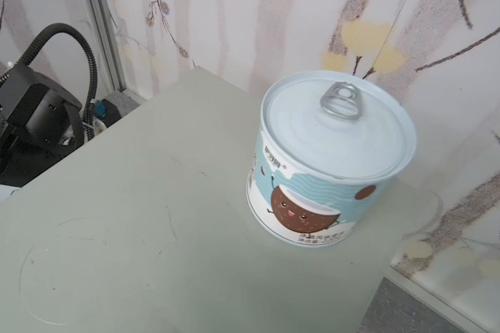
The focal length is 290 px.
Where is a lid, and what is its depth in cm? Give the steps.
Location: (335, 124)
Opposite edges: (263, 101), (413, 151)
Apparent span = sqrt((413 - 263)^2 + (151 - 101)^2) = 158 px
Real span: about 7.5 cm
Depth = focal length * real span / apparent span = 290 * 7.5 / 158 = 13.8 cm
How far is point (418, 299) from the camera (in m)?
0.512
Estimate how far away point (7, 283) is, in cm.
16.3
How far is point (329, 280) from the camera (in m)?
0.166
